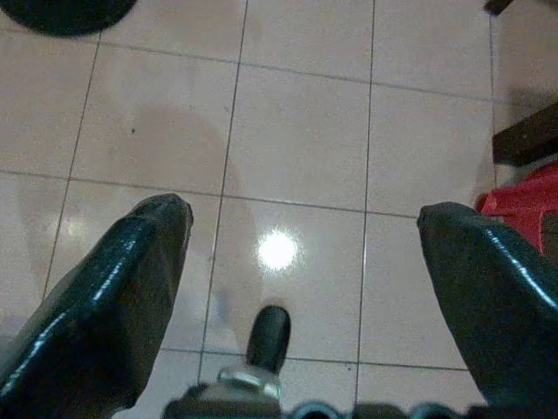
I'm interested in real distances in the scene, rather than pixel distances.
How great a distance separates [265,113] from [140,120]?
24.8 centimetres

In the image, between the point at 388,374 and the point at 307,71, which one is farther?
the point at 307,71

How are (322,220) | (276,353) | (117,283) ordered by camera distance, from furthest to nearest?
1. (322,220)
2. (276,353)
3. (117,283)

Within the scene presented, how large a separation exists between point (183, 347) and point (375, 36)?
0.735 meters

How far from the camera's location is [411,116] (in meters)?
0.735

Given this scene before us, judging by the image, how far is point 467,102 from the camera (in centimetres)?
76.1

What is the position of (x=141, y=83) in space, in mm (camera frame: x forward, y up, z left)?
(722, 248, 278)

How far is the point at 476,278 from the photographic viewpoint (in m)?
0.073

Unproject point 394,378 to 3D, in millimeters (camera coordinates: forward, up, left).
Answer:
(624, -304, -204)

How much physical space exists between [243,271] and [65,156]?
40.9cm

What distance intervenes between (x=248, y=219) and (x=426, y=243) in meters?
0.583

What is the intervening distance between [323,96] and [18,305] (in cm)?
68.3

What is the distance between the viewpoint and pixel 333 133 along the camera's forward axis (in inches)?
28.15

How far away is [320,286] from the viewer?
651 mm

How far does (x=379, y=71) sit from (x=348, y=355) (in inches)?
22.47

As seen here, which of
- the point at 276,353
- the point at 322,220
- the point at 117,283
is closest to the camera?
the point at 117,283

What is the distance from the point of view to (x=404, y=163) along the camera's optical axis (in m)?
0.711

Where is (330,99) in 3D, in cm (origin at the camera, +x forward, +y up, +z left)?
(73.0, 21.6, -10.6)

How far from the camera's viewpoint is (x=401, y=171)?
2.317 feet

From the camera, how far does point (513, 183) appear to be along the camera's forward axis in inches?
28.98

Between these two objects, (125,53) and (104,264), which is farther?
(125,53)

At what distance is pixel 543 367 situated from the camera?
60 mm

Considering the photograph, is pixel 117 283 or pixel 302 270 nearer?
pixel 117 283
